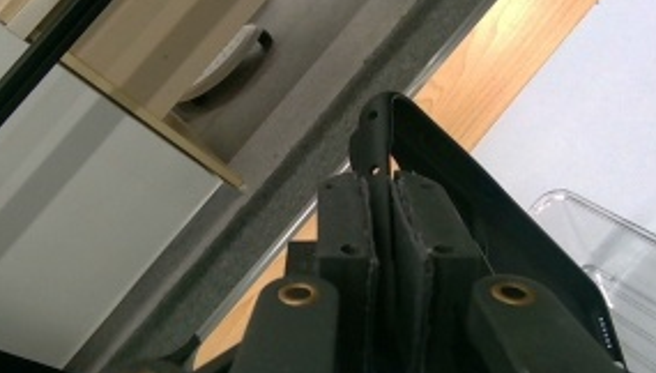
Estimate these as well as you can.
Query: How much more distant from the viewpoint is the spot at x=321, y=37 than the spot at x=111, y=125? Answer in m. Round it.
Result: about 0.5 meters
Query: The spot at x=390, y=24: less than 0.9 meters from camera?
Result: no
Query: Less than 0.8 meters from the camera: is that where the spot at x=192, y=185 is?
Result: no
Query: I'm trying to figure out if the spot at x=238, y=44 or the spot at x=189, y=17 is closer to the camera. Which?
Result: the spot at x=189, y=17
